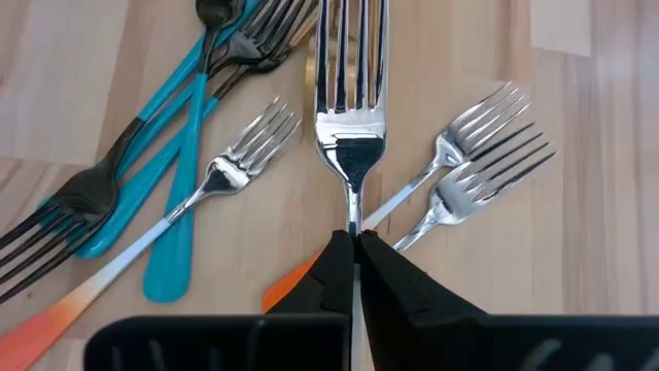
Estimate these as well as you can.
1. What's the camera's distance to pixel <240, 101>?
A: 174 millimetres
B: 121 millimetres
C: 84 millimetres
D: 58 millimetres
A
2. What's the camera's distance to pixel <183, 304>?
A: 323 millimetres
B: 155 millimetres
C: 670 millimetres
B
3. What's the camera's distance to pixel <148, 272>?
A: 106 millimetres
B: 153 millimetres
B
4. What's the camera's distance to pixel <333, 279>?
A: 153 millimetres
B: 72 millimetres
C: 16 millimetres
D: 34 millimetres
B
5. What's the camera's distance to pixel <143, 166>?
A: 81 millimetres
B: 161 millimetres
B
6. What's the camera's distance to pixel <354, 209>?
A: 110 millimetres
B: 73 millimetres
A
